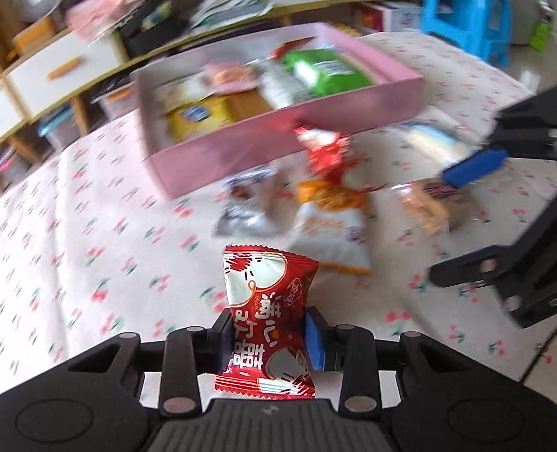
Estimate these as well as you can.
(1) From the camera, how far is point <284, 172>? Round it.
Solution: About 0.23 meters from the camera.
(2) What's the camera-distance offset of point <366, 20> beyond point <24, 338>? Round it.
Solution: Depth difference is 1.04 meters.
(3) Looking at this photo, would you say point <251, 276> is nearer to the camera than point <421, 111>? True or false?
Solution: True.
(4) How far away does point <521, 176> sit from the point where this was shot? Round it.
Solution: It's roughly 0.22 meters from the lens.
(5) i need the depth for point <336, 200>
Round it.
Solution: Point <336, 200> sits about 0.20 meters away.
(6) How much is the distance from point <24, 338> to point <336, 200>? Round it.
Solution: I get 0.26 meters.
